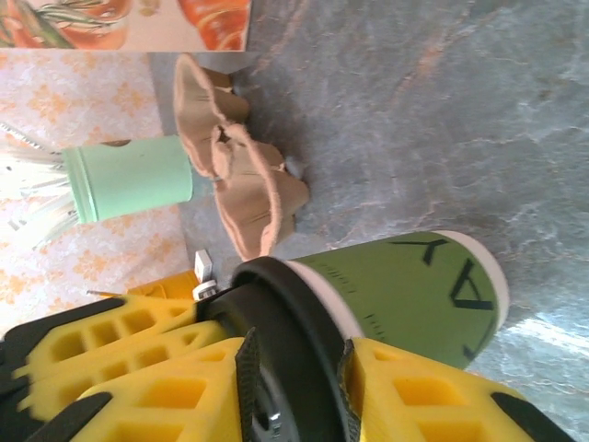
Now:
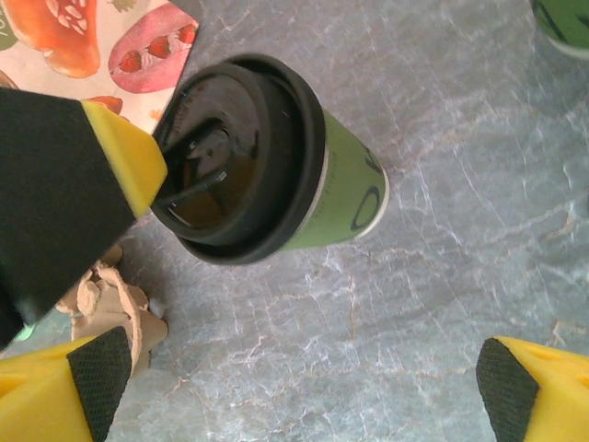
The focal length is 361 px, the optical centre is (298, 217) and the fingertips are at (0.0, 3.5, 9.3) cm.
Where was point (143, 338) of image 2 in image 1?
[282, 203]
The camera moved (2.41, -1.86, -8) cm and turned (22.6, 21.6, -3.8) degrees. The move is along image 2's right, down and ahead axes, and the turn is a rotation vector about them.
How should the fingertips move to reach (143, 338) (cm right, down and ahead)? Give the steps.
In image 1: (282, 203)
Lens distortion: small, but there's too little parallax to triangulate reliably
Estimated depth ≈ 30.6 cm
Right of the camera ≈ -13.3 cm
Down from the camera ≈ 10.3 cm
Offset = (right, down, depth) - fingertips = (-13.3, 10.3, 30.6) - (0.0, 3.5, 9.3) = (-13.3, 6.8, 21.3) cm
Between the fingers? no
